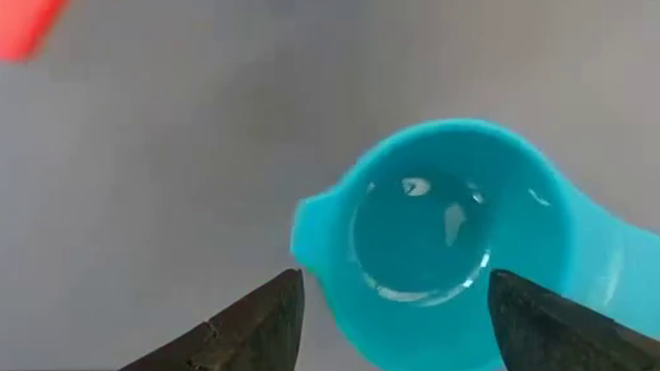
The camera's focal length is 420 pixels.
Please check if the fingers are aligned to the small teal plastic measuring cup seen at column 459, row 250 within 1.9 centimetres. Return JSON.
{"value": false}
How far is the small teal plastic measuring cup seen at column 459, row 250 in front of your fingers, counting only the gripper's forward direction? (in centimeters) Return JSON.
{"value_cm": 4.7}
